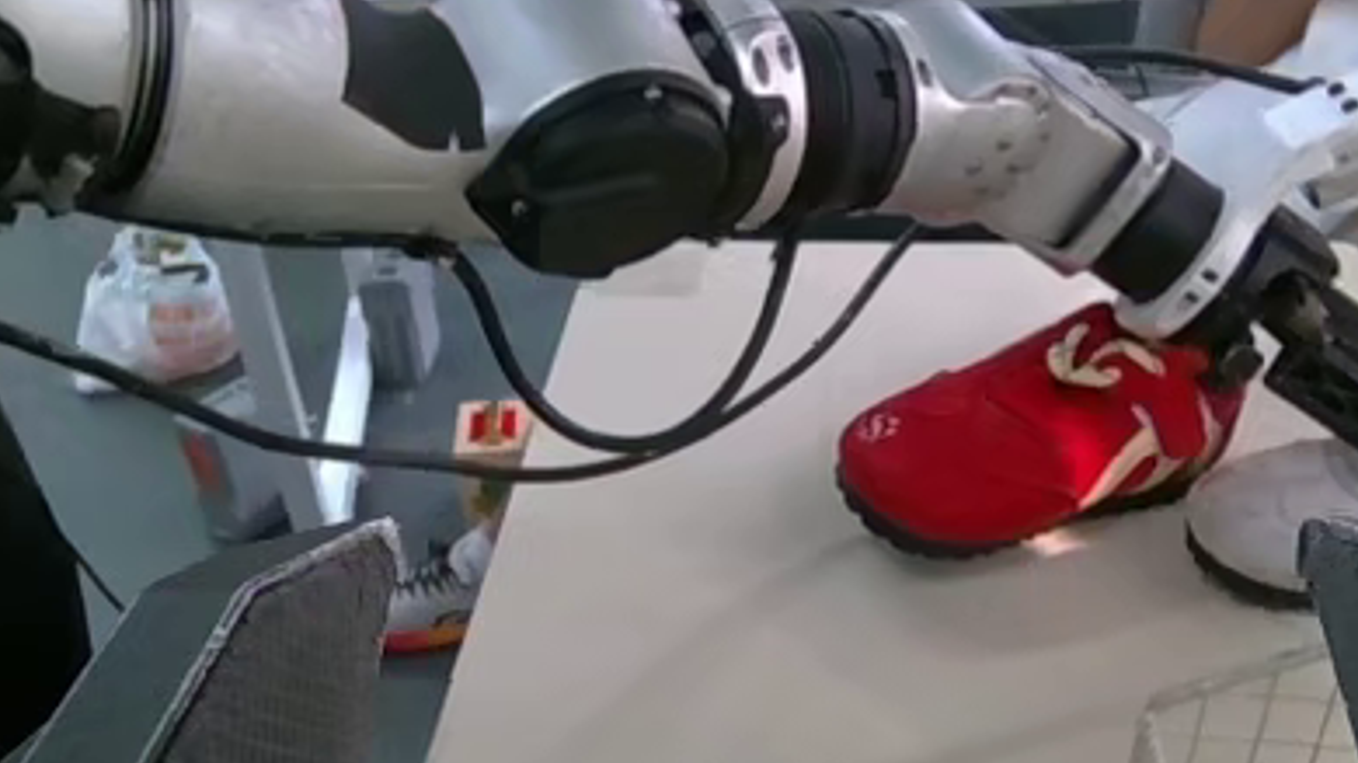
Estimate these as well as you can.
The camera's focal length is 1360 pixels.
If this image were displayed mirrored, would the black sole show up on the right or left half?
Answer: Left.
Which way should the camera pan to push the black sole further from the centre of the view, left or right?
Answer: Left.
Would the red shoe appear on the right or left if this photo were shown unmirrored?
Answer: Right.
